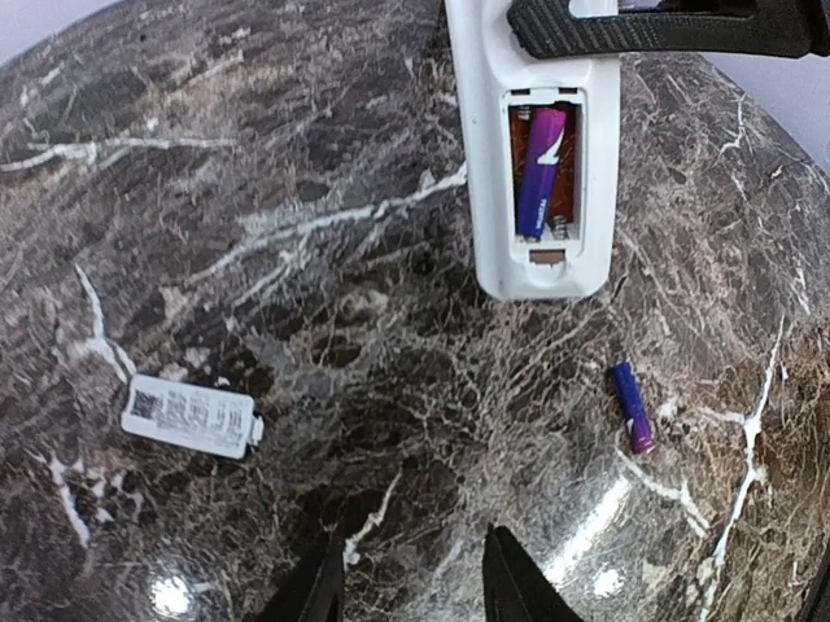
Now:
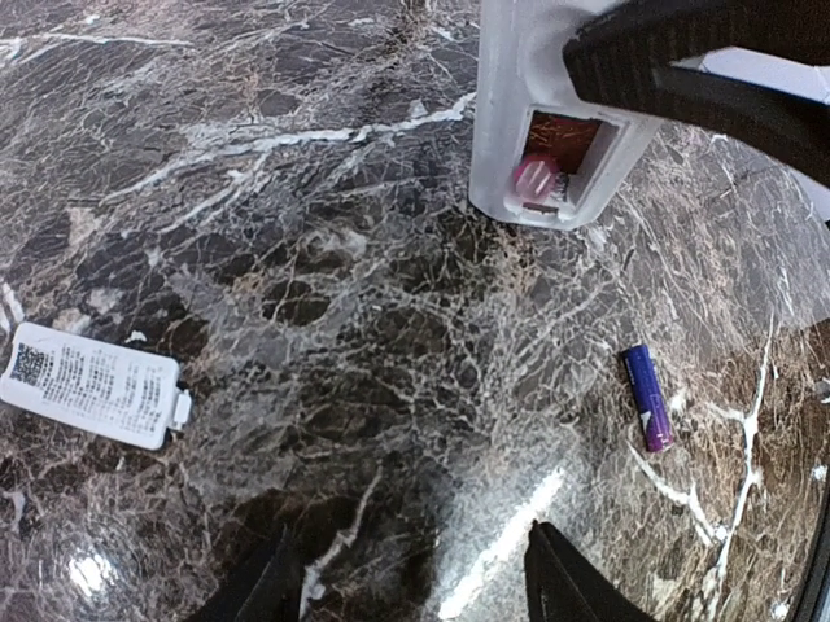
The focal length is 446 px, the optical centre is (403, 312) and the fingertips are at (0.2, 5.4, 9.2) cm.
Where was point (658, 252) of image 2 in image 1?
[652, 275]
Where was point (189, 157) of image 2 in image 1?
[248, 243]
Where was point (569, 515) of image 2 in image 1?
[558, 505]
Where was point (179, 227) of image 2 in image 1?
[247, 300]
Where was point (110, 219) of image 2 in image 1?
[194, 296]
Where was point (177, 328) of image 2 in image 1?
[251, 374]
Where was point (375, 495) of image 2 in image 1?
[397, 488]
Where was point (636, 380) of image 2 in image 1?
[620, 393]
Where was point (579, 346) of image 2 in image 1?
[567, 368]
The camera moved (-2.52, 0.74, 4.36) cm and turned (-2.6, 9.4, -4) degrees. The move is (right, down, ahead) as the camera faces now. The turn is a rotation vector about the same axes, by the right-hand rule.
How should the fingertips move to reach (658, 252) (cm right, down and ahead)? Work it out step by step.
In image 1: (652, 275)
Lens distortion: large, but it mostly cancels out here
Corrected for the turn = (652, 275) rotated by (2.6, -9.4, 4) degrees = (567, 272)
Disparity in x = 567 - 658 = -91 px
Pixels from centre = 567 - 403 = 164 px
Depth = (focal length * move right - pixels from centre * move ahead) / disparity = (446 * (-2.52) - 164 * 4.36) / (-91) = (-1123.92 - 715.04) / (-91) = -1838.96 / (-91) = 20.2 cm
Right of the camera ≈ 13.1 cm
Down from the camera ≈ -3.1 cm
From the fingertips = (right, down, depth) - fingertips = (13.1, -3.1, 20.2) - (0.2, 5.4, 9.2) = (12.9, -8.5, 11.0) cm
Between the fingers? no
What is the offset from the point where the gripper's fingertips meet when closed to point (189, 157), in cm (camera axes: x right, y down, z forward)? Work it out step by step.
In image 1: (248, 243)
Lens distortion: too large to triangulate
Depth ≈ 13.5 cm
Right of the camera ≈ -7.4 cm
Down from the camera ≈ -5.3 cm
From the fingertips = (right, down, depth) - fingertips = (-7.4, -5.3, 13.5) - (0.2, 5.4, 9.2) = (-7.6, -10.7, 4.3) cm
Between the fingers? no
